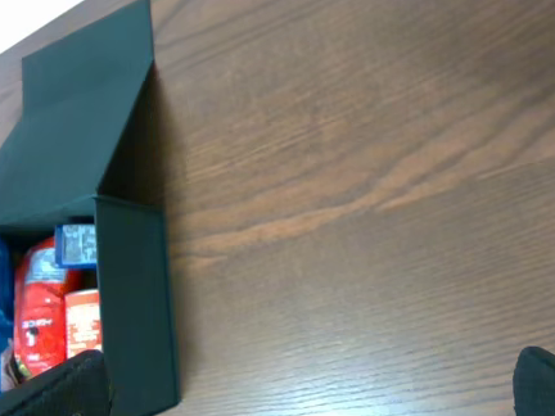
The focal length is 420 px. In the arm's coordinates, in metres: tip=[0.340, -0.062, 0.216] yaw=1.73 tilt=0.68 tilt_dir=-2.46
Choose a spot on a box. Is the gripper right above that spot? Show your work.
Box: at (40, 191)
Where the gripper would land: (422, 319)
Error right in the picture ≈ -0.319 m
Error up in the picture ≈ 0.105 m
Picture right, in the arm's axes = (cos(yaw), sin(yaw)) = (cos(1.73), sin(1.73)) = (-0.159, 0.987)
Picture up, in the arm's axes = (-sin(yaw), cos(yaw)) = (-0.987, -0.159)
Move = error right * picture right + error up * picture up = -0.319 * (-0.159, 0.987) + 0.105 * (-0.987, -0.159) = (-0.053, -0.332) m
Goal = tip + move = (0.340, -0.062) + (-0.053, -0.332) = (0.287, -0.394) m
Length of the move = sqrt((-0.053)^2 + (-0.332)^2) = 0.336 m
Lined up (within 0.02 m)? 0.336 >= 0.02, so no
